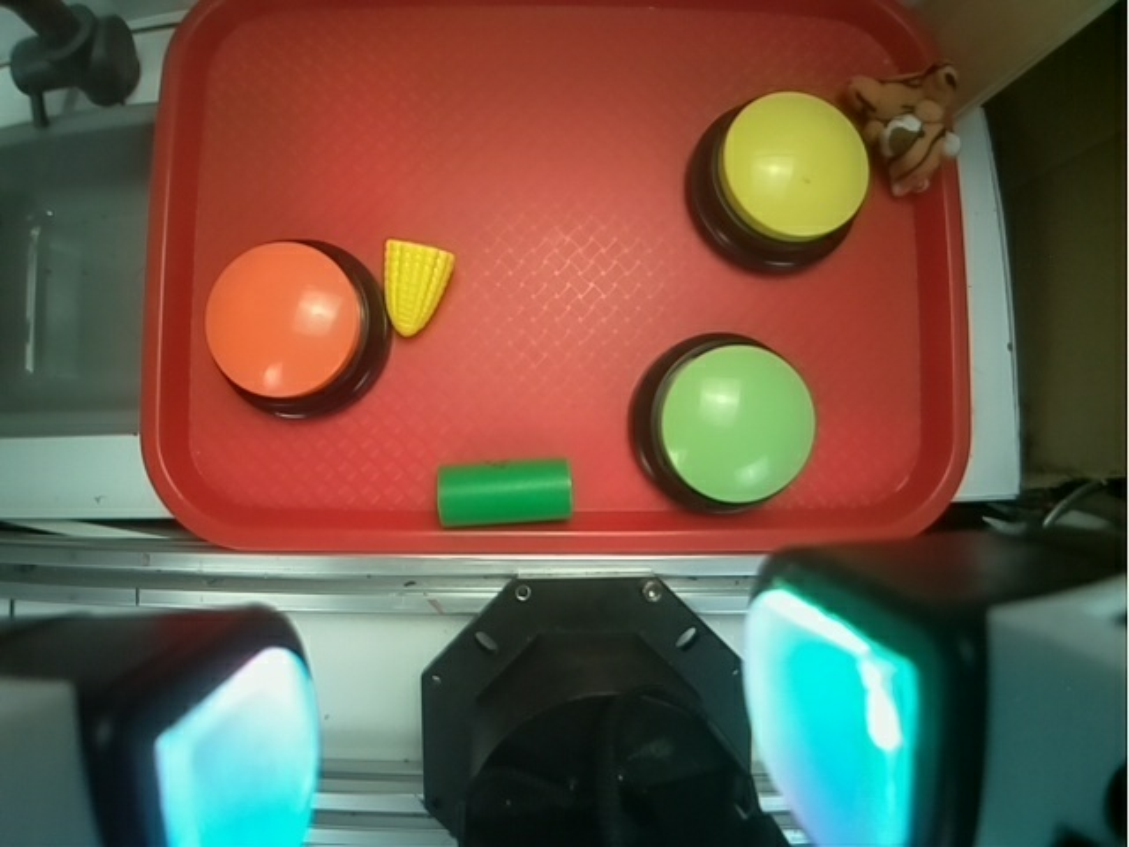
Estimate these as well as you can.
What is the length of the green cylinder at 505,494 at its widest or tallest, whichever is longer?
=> 6.3 centimeters
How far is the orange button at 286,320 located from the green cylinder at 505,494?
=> 12.7 centimeters
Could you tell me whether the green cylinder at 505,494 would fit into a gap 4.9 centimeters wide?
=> yes
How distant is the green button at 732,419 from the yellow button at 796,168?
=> 12.1 centimeters
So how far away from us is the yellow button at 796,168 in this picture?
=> 26.3 centimeters
